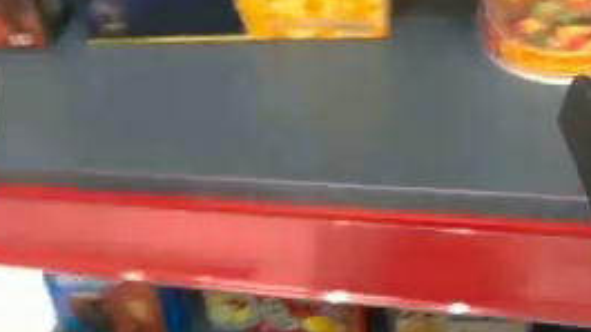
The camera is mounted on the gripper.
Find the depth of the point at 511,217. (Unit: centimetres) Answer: 27.5 cm.
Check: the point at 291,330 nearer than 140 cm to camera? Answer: Yep.
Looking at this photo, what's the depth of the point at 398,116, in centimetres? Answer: 31.5 cm.
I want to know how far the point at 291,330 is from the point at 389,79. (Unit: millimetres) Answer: 363 mm.
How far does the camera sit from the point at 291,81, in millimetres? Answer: 337 mm.
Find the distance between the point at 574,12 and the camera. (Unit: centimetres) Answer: 29.3 cm.
